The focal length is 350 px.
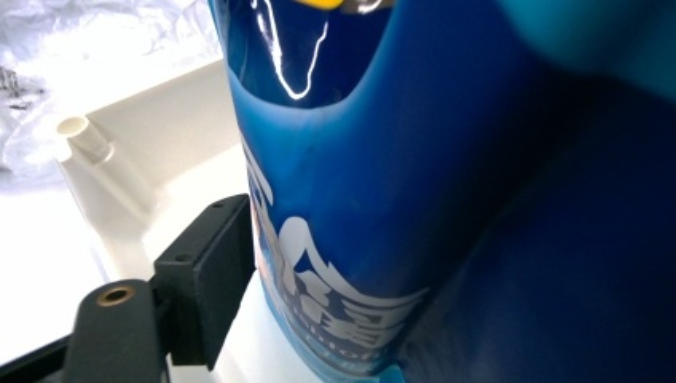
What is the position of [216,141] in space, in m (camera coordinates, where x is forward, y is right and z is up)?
(0.273, -0.095, 0.041)

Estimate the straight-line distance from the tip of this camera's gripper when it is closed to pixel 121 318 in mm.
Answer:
72

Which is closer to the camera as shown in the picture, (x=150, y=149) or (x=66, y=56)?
(x=150, y=149)

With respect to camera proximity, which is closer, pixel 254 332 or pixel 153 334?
pixel 153 334

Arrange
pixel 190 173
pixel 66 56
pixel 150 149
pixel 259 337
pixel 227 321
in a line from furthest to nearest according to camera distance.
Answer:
pixel 66 56
pixel 190 173
pixel 150 149
pixel 259 337
pixel 227 321

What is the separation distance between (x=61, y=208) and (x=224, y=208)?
245 mm

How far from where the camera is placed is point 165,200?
0.862ft

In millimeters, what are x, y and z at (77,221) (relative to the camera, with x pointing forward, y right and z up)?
(253, -191, -21)

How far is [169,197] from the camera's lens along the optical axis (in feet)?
0.868

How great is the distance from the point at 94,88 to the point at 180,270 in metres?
0.352

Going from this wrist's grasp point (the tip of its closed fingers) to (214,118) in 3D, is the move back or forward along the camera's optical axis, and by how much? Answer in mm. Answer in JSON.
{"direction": "forward", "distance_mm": 148}

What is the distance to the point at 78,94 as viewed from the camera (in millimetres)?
323

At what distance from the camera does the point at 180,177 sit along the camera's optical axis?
0.891 feet

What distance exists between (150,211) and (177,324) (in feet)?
0.707

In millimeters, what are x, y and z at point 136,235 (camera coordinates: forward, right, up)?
(240, -140, -30)

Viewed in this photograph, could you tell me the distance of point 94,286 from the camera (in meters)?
0.227

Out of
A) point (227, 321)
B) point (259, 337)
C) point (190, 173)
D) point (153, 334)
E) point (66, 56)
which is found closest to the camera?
point (153, 334)

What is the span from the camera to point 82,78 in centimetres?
33.7

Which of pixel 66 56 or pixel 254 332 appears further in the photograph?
pixel 66 56

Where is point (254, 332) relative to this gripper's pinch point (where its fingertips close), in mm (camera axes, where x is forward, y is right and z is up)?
(99, -59, -78)

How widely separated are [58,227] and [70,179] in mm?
87

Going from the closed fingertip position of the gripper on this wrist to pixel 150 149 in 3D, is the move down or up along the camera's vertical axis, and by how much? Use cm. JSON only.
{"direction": "up", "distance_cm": 3.9}

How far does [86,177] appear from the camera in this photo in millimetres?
196

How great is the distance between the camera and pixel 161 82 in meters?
0.220

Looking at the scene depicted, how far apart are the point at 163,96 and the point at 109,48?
0.211 metres

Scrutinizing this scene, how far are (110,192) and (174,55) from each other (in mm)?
123

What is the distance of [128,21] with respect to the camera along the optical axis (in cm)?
38.9
